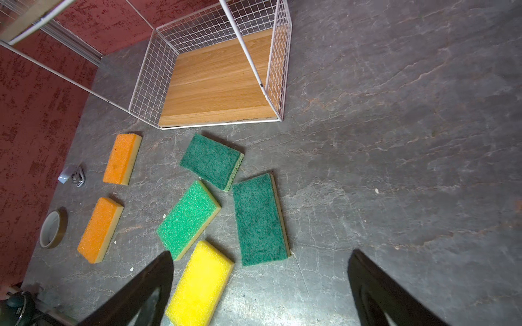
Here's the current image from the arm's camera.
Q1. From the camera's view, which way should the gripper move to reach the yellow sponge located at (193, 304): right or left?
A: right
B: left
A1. B

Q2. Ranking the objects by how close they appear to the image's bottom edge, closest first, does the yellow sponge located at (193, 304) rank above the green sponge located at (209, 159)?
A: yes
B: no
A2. A

